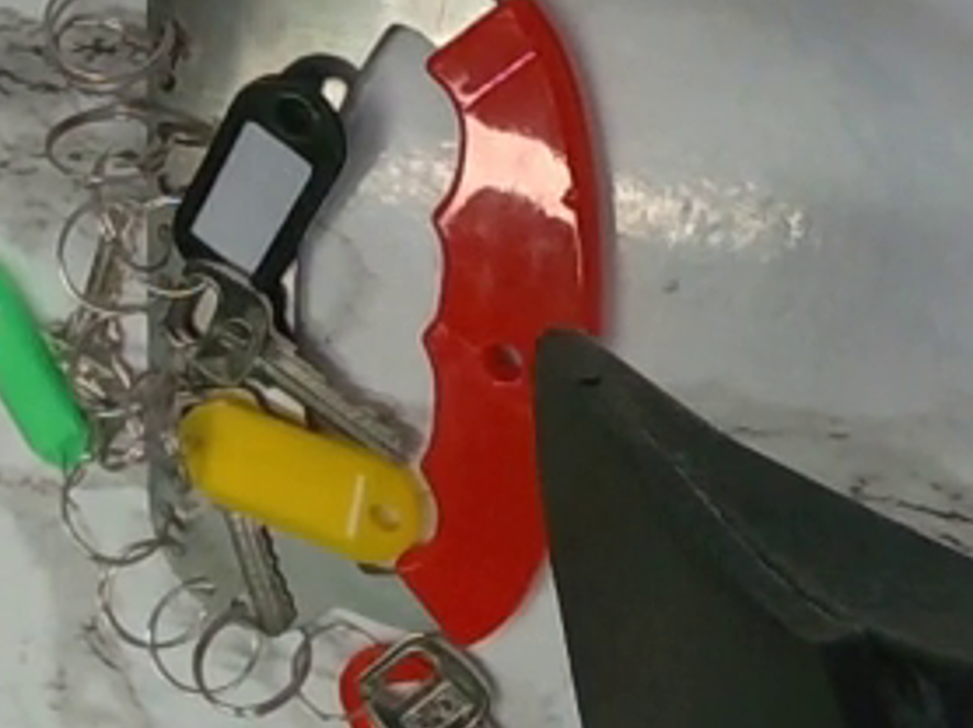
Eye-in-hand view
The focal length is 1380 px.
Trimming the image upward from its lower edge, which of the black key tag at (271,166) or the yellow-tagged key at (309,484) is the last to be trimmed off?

the black key tag

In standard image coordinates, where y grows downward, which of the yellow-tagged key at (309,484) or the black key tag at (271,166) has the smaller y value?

the black key tag

